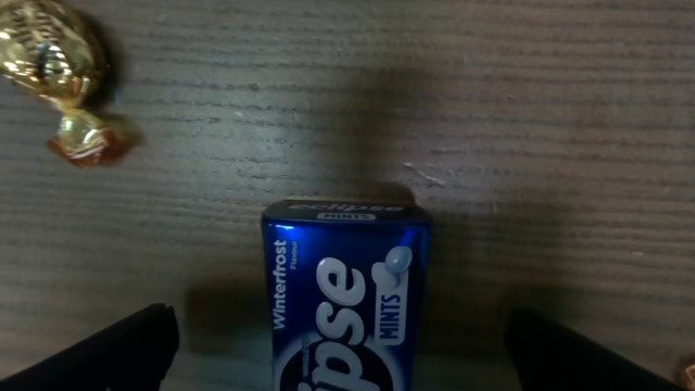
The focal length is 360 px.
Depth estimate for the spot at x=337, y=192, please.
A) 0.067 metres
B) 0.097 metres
B
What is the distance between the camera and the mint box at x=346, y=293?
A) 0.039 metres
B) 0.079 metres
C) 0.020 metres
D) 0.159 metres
B
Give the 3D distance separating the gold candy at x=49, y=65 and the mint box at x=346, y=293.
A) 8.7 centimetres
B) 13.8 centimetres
A
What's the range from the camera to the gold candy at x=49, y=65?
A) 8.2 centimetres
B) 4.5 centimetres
A
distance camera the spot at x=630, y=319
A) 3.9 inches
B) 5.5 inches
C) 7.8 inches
A
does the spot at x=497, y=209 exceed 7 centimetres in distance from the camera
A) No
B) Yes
B
